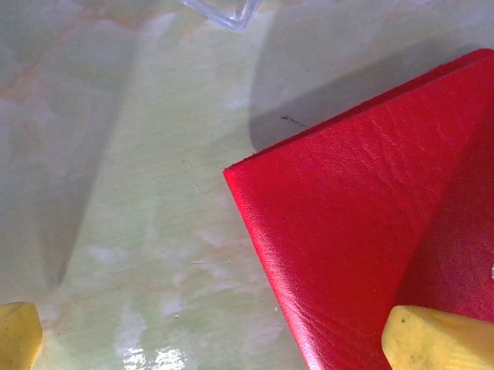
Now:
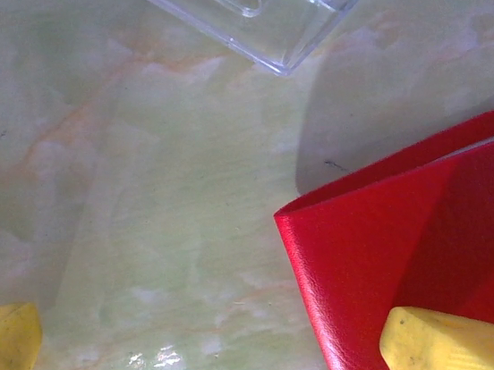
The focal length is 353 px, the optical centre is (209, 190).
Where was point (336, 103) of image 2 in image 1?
[291, 57]
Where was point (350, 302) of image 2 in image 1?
[304, 254]
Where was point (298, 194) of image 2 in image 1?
[254, 150]
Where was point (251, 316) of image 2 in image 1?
[211, 275]
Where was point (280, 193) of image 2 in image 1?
[237, 149]
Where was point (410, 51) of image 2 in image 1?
[366, 4]
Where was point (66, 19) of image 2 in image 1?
out of view
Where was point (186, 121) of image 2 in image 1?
[140, 78]
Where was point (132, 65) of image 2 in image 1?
[84, 22]
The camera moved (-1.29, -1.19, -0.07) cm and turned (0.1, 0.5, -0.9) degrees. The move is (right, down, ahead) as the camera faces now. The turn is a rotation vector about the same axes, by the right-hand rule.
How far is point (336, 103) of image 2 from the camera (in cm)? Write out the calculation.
Match in image 1: (291, 57)
Lens distortion: small
With the camera's turn undone = (291, 57) rotated by (-0.1, -0.5, 0.9) degrees = (290, 59)
Parallax in x = 290 - 336 = -46 px
Pixels from centre = 290 - 209 = 81 px
Depth = (focal length * move right - pixels from centre * move ahead) / parallax = (353 * (-1.29) - 81 * (-0.07)) / (-46) = (-455.37 - (-5.67)) / (-46) = -449.7 / (-46) = 9.8 cm
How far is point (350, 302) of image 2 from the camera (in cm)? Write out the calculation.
Match in image 1: (304, 254)
Lens distortion: small
With the camera's turn undone = (304, 254) rotated by (-0.1, -0.5, 0.9) degrees = (300, 256)
Parallax in x = 300 - 350 = -50 px
Pixels from centre = 300 - 209 = 91 px
Depth = (focal length * move right - pixels from centre * move ahead) / parallax = (353 * (-1.29) - 91 * (-0.07)) / (-50) = (-455.37 - (-6.37)) / (-50) = -449 / (-50) = 9.0 cm
